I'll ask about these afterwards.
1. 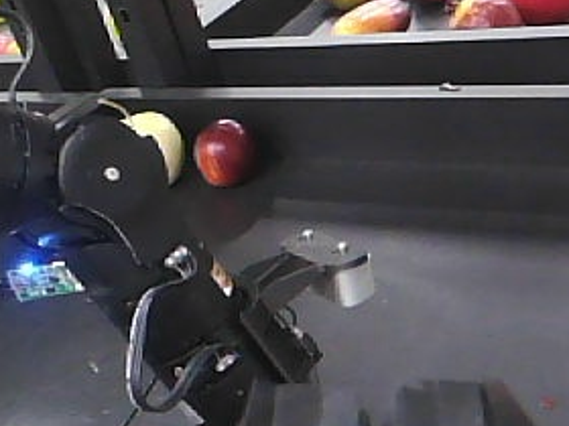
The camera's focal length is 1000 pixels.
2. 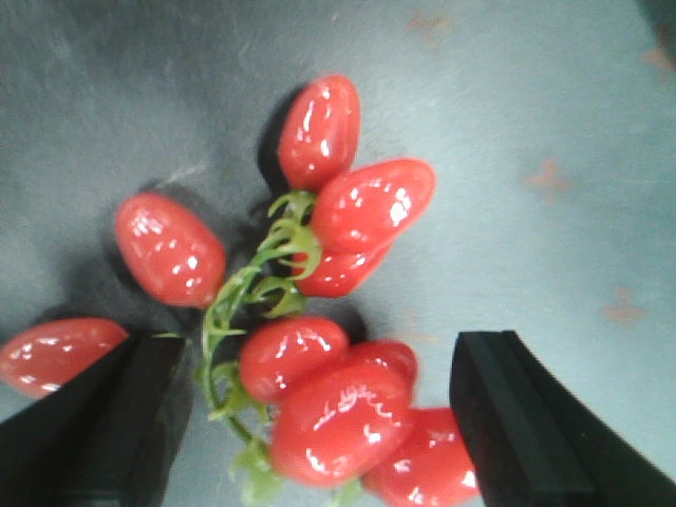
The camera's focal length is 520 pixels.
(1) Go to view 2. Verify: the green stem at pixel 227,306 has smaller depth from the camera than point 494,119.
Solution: Yes
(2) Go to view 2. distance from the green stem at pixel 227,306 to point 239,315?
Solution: 1.5 cm
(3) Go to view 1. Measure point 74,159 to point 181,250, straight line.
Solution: 7.5 cm
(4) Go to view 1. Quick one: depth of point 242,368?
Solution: 56.3 cm
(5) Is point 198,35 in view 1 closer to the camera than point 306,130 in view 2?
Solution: No
